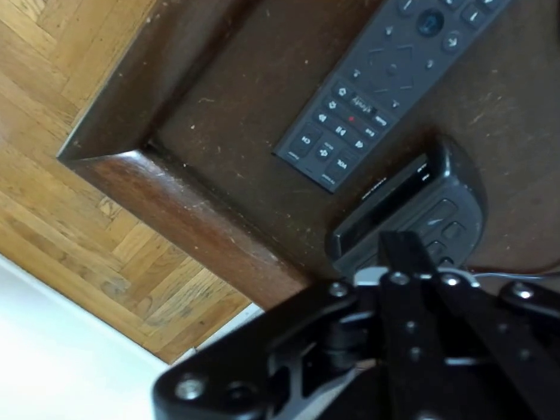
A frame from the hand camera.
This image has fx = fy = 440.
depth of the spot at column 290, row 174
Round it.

Approximately 28 cm.

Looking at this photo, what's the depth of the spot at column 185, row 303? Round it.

Approximately 137 cm.

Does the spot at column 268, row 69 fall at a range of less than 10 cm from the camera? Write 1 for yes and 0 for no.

0

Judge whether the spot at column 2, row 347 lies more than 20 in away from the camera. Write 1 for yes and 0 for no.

1

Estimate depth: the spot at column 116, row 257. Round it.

Approximately 131 cm.

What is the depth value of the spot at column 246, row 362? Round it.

Approximately 9 cm.

